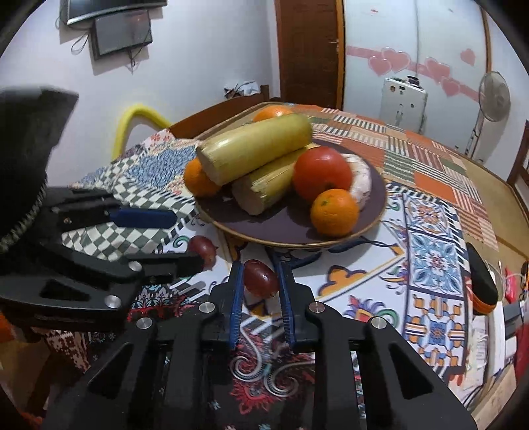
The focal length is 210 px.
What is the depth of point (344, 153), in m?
0.215
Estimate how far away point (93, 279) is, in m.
0.075
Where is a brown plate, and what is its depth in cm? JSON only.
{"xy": [283, 226], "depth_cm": 16.5}
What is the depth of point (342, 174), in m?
0.143
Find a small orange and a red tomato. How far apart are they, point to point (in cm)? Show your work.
Small orange: at (335, 211), depth ≈ 12.7 cm
Red tomato: at (320, 170), depth ≈ 14.5 cm
Difference in the image plane ≈ 3.1 cm
Depth difference = 14.5 − 12.7 = 1.8 cm
Straight-line distance = √(difference in the image plane² + depth difference²) = √(3.1² + 1.8²) = 3.6 cm
